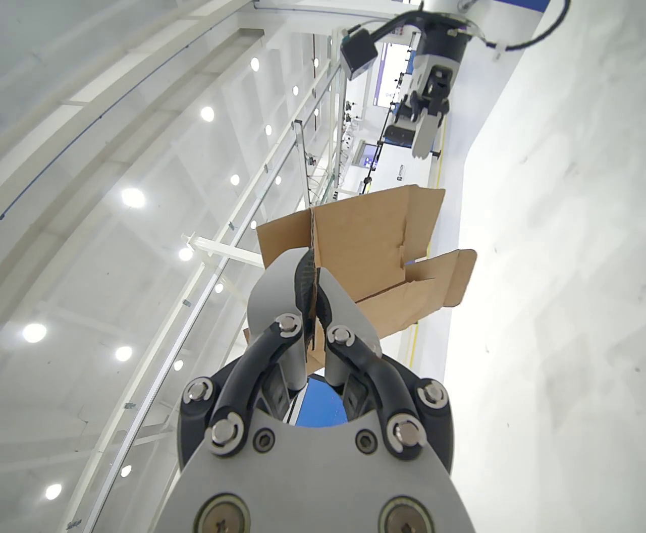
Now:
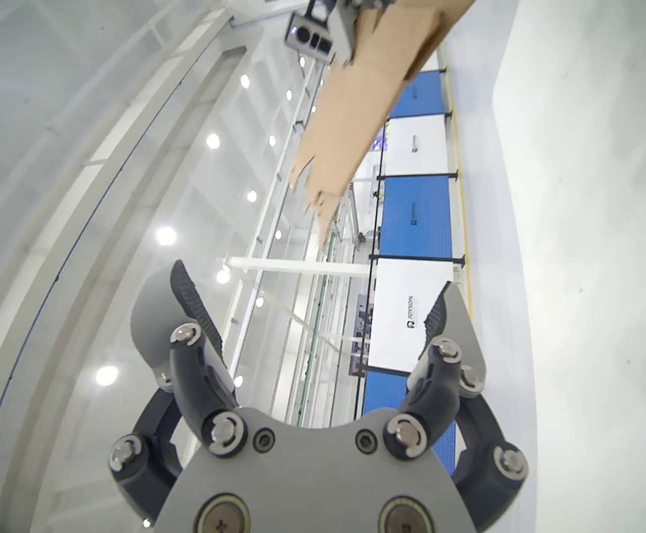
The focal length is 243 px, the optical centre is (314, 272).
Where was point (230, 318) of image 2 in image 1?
[182, 299]
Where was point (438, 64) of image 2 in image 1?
hidden
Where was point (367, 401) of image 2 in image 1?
[303, 406]
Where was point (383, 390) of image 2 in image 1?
[320, 398]
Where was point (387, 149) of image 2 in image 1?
[375, 169]
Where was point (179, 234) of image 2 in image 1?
[148, 199]
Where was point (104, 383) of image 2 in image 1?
[30, 340]
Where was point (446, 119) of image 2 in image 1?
[434, 158]
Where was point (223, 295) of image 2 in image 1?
[181, 273]
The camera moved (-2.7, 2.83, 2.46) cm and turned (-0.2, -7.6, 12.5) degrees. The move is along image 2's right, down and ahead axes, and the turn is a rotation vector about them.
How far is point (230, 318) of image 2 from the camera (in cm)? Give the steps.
Match in image 1: (182, 299)
Lens distortion: small
Corrected for the turn = (182, 299) rotated by (0.2, 7.6, -12.5) degrees = (229, 320)
Disparity in y = 320 − 318 = 2 px, too small to triangulate
Estimated depth ≈ 417.4 cm
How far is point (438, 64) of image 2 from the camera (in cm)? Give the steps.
Match in image 1: hidden, so can't triangulate
Estimated depth ≈ 426.7 cm
